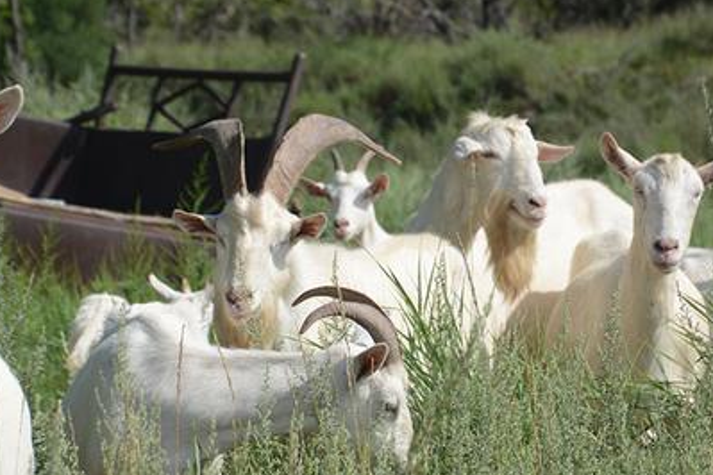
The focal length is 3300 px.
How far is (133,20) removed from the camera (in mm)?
57916

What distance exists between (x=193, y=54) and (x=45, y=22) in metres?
2.75

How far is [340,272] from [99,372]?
11.6ft

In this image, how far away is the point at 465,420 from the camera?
27.6ft

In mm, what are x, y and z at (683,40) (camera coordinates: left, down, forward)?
(-4338, -2620, 43765)

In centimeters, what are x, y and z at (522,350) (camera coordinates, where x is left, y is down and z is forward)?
(-60, 41, 1182)

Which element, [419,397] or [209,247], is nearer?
[419,397]

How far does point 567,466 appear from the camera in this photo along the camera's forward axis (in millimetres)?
8477

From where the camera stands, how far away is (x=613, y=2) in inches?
2274

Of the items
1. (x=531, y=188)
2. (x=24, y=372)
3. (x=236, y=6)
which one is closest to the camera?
(x=24, y=372)

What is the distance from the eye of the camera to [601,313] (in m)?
13.3

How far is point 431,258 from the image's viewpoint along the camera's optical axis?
1525cm

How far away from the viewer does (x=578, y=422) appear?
9.11m

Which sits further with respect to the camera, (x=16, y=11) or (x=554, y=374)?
(x=16, y=11)

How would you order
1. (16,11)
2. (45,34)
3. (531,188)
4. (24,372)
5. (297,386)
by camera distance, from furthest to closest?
(45,34) > (16,11) > (531,188) > (24,372) > (297,386)

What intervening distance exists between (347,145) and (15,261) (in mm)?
15872

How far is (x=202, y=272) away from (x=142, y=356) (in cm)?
639

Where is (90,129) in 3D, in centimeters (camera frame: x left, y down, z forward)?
(188, -76, 2329)

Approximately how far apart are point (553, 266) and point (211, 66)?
31118 mm

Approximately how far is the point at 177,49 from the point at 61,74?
18.6 ft

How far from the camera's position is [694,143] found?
3295 cm

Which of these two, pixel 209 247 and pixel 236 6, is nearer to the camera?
pixel 209 247

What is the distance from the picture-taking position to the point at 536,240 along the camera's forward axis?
52.0 ft
